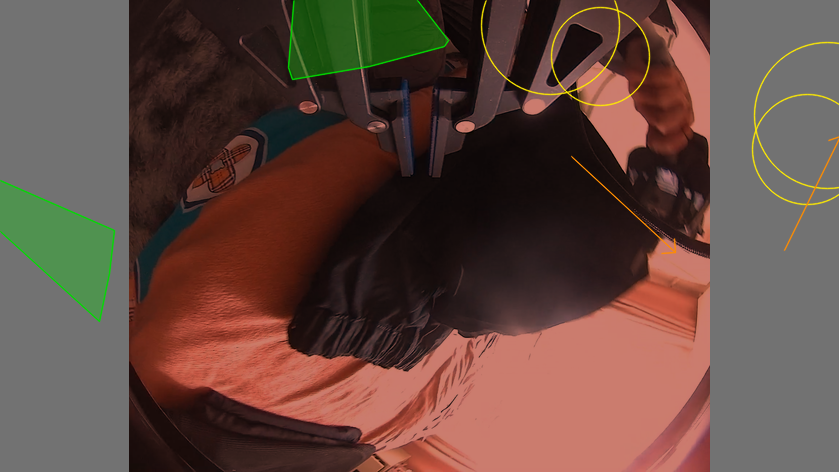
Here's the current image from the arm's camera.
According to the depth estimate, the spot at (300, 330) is 115 millimetres from the camera.
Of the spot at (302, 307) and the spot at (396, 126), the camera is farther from the spot at (302, 307).
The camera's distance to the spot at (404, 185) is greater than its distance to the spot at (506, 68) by 89 millimetres.
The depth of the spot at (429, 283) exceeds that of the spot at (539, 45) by 106 millimetres.
